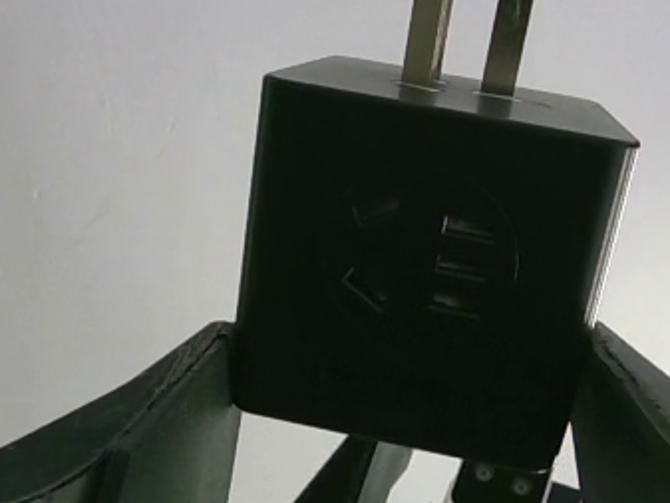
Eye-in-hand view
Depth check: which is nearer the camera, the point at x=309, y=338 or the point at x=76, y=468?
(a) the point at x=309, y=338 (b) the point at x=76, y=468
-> b
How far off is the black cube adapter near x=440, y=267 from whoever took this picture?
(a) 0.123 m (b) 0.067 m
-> a
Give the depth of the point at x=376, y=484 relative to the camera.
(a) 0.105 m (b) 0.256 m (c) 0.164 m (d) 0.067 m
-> b
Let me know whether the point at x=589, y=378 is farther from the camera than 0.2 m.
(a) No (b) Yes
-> a
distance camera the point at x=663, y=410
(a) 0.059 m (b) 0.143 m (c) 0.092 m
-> c
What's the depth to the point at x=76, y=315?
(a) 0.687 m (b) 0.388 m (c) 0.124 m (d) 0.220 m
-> a
